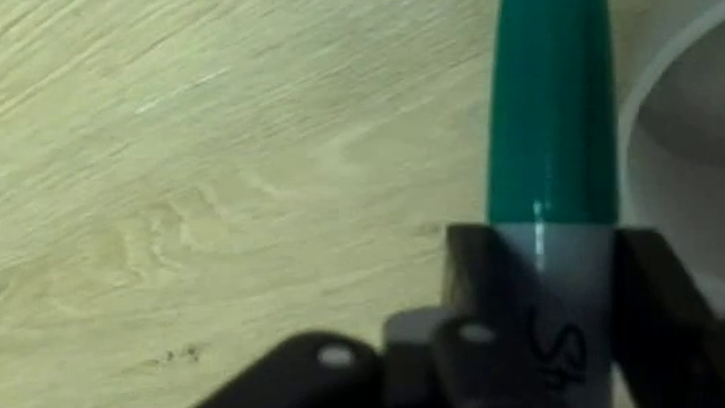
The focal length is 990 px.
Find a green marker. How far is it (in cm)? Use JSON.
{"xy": [549, 138], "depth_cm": 16.6}
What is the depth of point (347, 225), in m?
0.399
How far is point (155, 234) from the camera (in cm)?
40.9
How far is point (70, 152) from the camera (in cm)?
39.4
